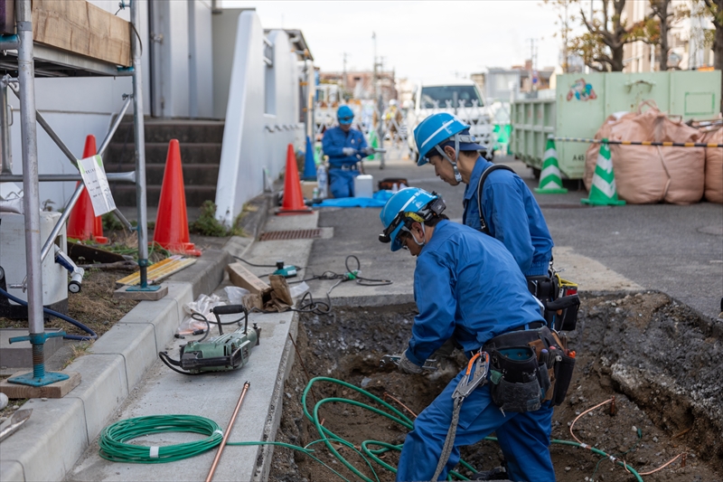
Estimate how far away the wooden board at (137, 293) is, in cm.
505.1
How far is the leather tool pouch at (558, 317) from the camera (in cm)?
443.0
